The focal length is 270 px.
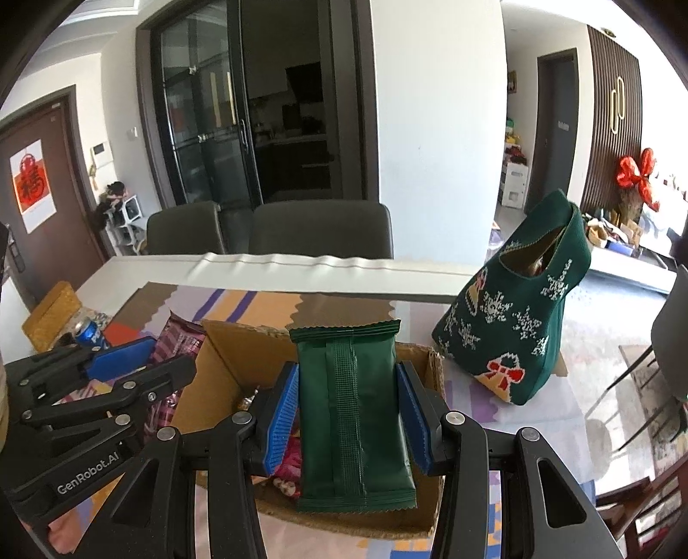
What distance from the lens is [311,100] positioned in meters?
2.68

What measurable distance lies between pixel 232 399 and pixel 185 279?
0.43 m

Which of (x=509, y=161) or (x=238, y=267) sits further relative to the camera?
(x=509, y=161)

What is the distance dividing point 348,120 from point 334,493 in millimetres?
1467

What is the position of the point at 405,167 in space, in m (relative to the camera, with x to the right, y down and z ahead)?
(0.264, -0.593, 1.105)

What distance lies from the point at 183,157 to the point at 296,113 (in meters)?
2.11

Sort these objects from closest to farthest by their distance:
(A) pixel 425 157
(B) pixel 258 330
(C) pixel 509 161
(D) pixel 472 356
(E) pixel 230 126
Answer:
(B) pixel 258 330, (D) pixel 472 356, (A) pixel 425 157, (E) pixel 230 126, (C) pixel 509 161

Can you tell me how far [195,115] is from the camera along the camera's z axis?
116.6cm

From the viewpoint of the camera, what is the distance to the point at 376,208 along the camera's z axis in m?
0.58

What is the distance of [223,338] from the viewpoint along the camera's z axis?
245 millimetres

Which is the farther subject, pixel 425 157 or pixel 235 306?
pixel 425 157

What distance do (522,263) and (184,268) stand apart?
749 millimetres

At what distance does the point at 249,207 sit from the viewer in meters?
1.56

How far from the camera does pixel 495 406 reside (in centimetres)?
29.3

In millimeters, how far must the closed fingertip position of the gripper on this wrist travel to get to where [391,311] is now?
336

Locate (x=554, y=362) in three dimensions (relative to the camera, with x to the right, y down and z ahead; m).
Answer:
(0.265, 0.085, 0.257)

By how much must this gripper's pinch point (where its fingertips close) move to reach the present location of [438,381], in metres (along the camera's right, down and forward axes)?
(0.065, 0.026, 0.050)

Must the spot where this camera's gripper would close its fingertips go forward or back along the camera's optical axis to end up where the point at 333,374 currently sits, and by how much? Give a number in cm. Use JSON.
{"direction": "back", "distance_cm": 2.0}

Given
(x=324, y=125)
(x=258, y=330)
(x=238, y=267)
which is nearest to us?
(x=258, y=330)

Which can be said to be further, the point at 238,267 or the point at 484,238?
the point at 484,238

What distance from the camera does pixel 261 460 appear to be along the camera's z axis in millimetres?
62

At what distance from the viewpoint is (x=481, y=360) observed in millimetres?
284

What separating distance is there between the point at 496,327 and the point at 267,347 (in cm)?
23.8

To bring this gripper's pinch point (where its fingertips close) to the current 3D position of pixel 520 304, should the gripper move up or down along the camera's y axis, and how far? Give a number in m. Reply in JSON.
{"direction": "up", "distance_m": 0.028}

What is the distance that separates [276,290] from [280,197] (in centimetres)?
297.5

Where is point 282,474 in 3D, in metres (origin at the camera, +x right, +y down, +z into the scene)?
(-0.069, 0.187, 0.226)

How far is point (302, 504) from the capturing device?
0.08 metres
